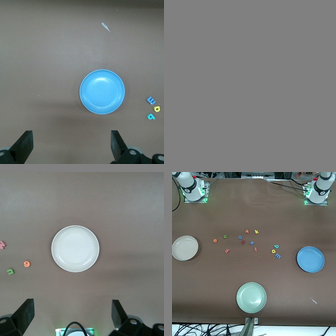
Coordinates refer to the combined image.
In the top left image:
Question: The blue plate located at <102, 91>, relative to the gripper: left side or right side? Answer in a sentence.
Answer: To reach the blue plate located at <102, 91>, the hand has to go right.

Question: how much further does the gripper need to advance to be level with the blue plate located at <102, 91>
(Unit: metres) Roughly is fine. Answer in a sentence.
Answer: In the pointing direction, the distance still to close between the jaws and the blue plate located at <102, 91> is 0.43 metres.

